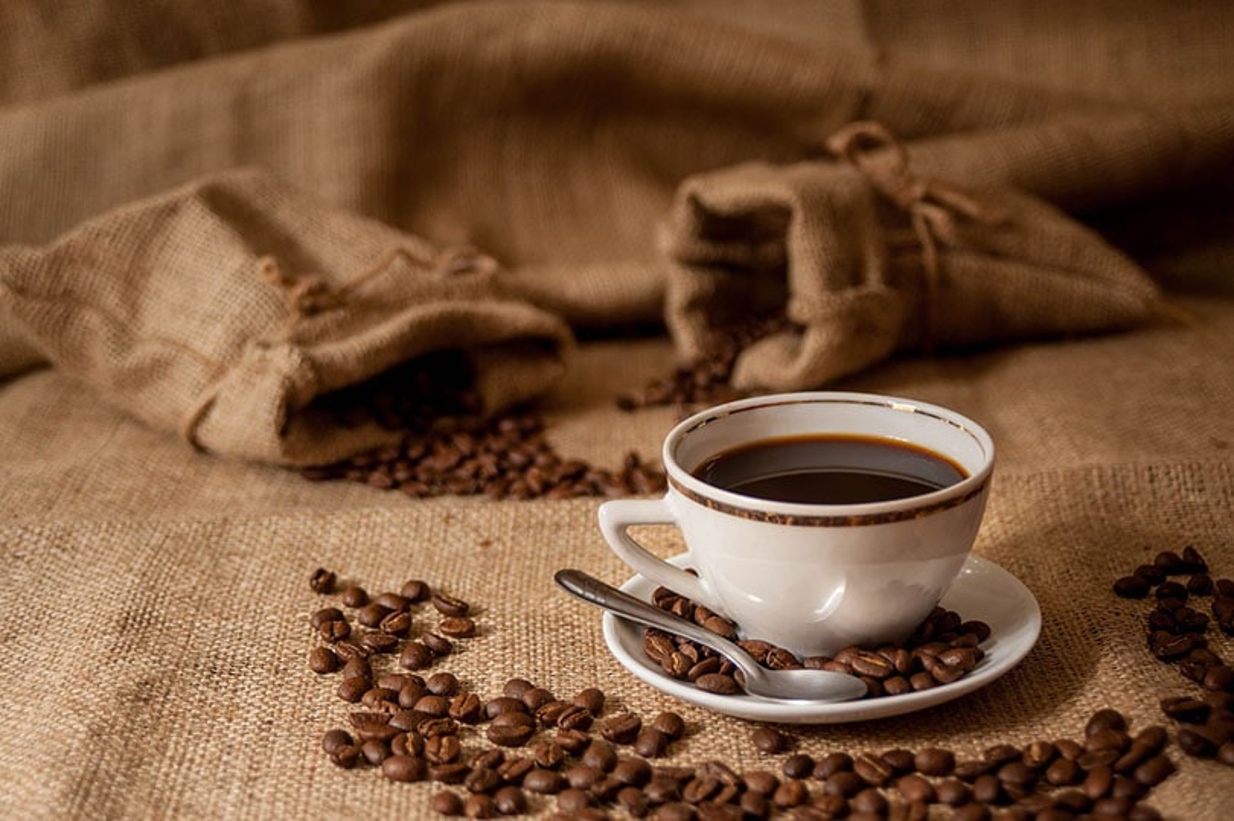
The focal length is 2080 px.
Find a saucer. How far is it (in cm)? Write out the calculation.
Position in the image: (963, 597)
Endpoints: (637, 677), (1039, 631)
Span in the image = √((1039 − 637)² + (677 − 631)²) = 405 px
True span ≈ 12.7 cm
Distance from the camera = focal length × true span / span in the image = 2080 × 12.7 / 405 = 65.2 cm
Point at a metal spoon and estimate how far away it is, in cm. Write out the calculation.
Position in the image: (706, 637)
Endpoints: (553, 576), (855, 698)
Span in the image = √((855 − 553)² + (698 − 576)²) = 326 px
True span ≈ 9.9 cm
Distance from the camera = focal length × true span / span in the image = 2080 × 9.9 / 326 = 63.2 cm
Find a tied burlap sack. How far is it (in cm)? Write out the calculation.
Position in the image: (876, 264)
Endpoints: (671, 259), (1155, 287)
Span in the image = √((1155 − 671)² + (287 − 259)²) = 485 px
True span ≈ 22.3 cm
Distance from the camera = focal length × true span / span in the image = 2080 × 22.3 / 485 = 95.6 cm
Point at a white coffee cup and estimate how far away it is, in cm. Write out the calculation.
Position in the image: (812, 541)
Endpoints: (605, 538), (983, 511)
Span in the image = √((983 − 605)² + (538 − 511)²) = 379 px
True span ≈ 11.6 cm
Distance from the camera = focal length × true span / span in the image = 2080 × 11.6 / 379 = 63.7 cm
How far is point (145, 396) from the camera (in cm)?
87.8
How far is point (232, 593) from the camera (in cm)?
73.8
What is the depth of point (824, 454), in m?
0.676
